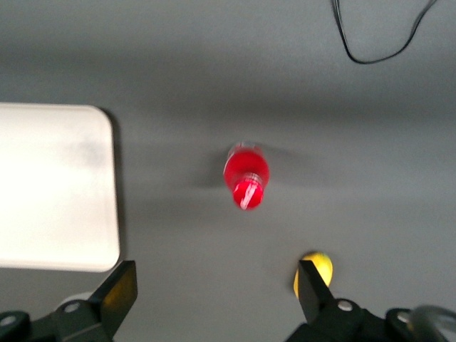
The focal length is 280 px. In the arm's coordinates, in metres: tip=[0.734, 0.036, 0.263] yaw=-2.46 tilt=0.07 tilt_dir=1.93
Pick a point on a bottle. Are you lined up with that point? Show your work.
Bottle: pixel (244, 184)
Where the gripper would land: (229, 172)
Error right in the picture ≈ 0.020 m
Error up in the picture ≈ 0.025 m, after correcting for the viewing angle (in raw pixels, the point is below the landing spot)
Picture right, in the arm's axes = (cos(yaw), sin(yaw)) = (cos(-2.46), sin(-2.46)) = (-0.777, -0.630)
Picture up, in the arm's axes = (-sin(yaw), cos(yaw)) = (0.630, -0.777)
Move = error right · picture right + error up · picture up = 0.020 · (-0.777, -0.630) + 0.025 · (0.630, -0.777) = (0.000, -0.032) m
Target = tip + move = (0.734, 0.036) + (0.000, -0.032) = (0.734, 0.004) m
Distance to move = √(0.000² + (-0.032)²) = 0.032 m
Lined up (within 0.02 m)? 0.032 ≥ 0.02, so no
